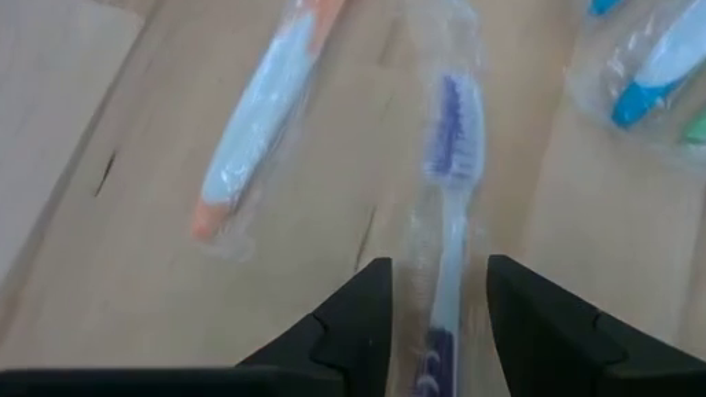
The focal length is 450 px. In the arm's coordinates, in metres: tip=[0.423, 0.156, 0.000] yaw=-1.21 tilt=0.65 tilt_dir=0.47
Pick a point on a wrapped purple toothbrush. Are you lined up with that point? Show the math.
Wrapped purple toothbrush: pixel (445, 201)
Where the gripper would land if lowered straight down: (445, 271)
Error right in the image ≈ 0.001 m
Error up in the image ≈ 0.019 m
Image right, in the arm's axes = (cos(yaw), sin(yaw)) = (cos(-1.21), sin(-1.21)) = (0.353, -0.936)
Image up, in the arm's axes = (-sin(yaw), cos(yaw)) = (0.936, 0.353)
Move = error right × image right + error up × image up = 0.001 × (0.353, -0.936) + 0.019 × (0.936, 0.353) = (0.018, 0.006) m
Target = tip + move = (0.423, 0.156) + (0.018, 0.006) = (0.441, 0.162) m
Distance to move = √(0.018² + 0.006²) = 0.019 m
Lined up (within 0.02 m)? 0.019 < 0.02, so yes
